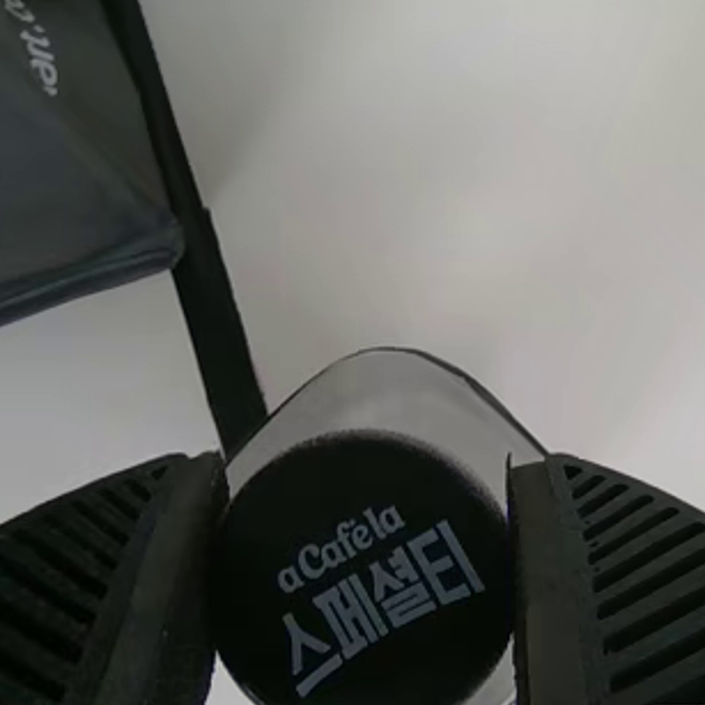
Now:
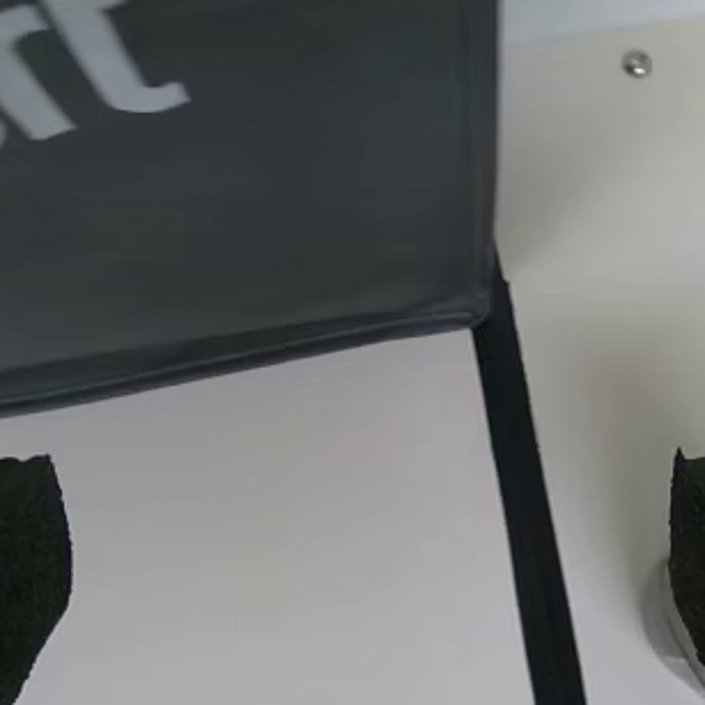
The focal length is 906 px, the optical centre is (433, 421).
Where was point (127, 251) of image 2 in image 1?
out of view
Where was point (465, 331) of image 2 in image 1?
[165, 272]
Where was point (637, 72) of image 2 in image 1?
out of view
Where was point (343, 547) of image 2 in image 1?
hidden
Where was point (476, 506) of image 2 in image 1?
hidden
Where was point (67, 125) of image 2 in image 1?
out of view
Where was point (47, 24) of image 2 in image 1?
out of view
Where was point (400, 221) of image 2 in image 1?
out of view
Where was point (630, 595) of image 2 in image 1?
hidden
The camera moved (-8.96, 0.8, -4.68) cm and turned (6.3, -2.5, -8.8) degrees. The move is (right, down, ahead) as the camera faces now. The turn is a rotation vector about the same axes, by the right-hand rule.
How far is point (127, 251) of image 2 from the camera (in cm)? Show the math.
In image 1: out of view, so can't triangulate
Estimated depth: about 25.7 cm
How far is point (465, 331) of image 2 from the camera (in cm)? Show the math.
In image 1: (165, 272)
Lens distortion: small
Without the rotation = (165, 272) rotated by (-6.3, 2.5, 8.8) degrees = (228, 339)
Disparity in x = 228 - 465 = -237 px
Pixels from centre = 228 - 433 = -205 px
Depth = (focal length * move right - pixels from centre * move ahead) / disparity = (906 * (-8.96) - (-205) * (-4.68)) / (-237) = (-8117.76 - 959.4) / (-237) = -9077.16 / (-237) = 38.3 cm
